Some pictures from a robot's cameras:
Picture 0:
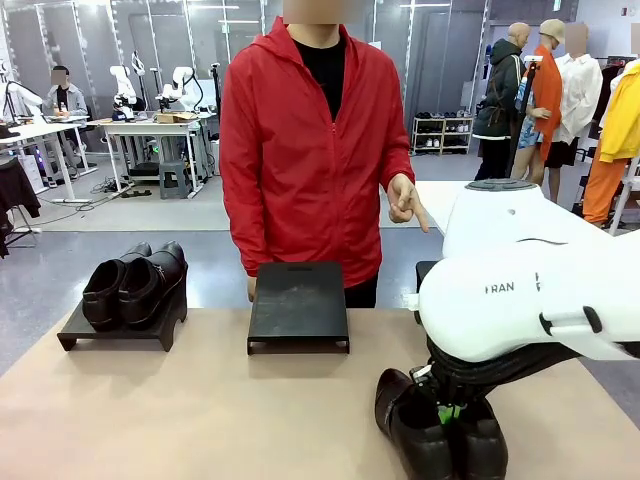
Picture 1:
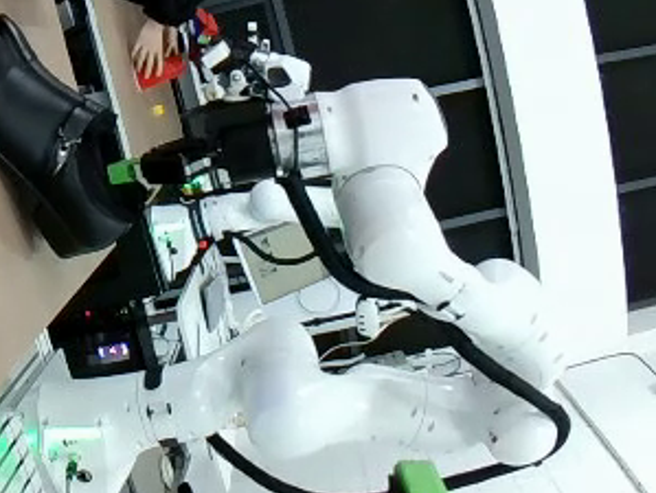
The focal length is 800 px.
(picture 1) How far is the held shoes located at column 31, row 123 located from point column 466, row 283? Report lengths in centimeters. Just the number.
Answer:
46.1
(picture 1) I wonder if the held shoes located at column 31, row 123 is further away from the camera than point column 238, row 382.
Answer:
No.
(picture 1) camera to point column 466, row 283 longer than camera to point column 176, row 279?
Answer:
No.
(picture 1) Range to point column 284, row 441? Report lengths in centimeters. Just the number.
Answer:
99.0
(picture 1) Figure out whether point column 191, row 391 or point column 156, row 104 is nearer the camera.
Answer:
point column 191, row 391
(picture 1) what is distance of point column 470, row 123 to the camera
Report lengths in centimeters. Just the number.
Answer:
470.9
